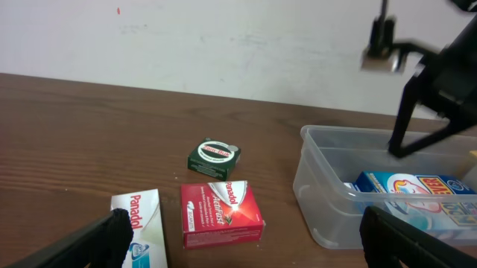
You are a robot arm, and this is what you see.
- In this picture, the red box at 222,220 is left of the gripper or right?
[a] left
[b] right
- a
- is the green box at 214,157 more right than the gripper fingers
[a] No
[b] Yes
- a
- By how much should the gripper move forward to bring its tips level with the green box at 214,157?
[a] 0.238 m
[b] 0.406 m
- a
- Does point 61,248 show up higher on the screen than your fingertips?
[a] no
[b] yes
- a
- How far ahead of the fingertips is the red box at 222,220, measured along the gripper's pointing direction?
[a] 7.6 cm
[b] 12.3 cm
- b
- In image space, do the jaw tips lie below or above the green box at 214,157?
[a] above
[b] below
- b
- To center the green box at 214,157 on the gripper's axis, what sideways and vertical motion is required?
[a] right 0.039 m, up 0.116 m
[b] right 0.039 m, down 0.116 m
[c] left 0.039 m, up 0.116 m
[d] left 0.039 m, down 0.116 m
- d
